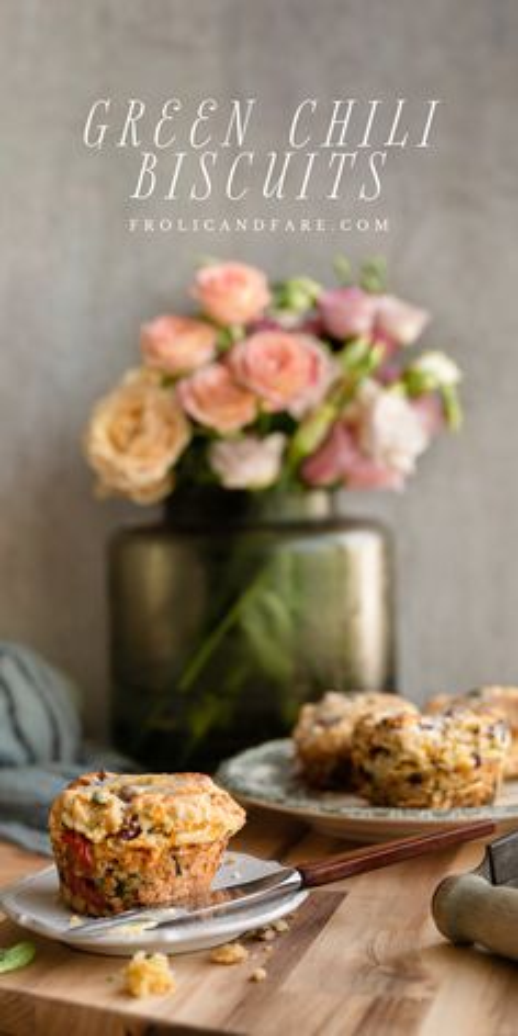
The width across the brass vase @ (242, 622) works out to 18.3 cm.
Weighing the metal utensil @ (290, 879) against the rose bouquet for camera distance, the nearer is the metal utensil.
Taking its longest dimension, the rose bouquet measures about 20.6 cm.
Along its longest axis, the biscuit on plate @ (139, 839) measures 8.0 cm.
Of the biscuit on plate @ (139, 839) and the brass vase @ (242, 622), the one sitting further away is the brass vase.
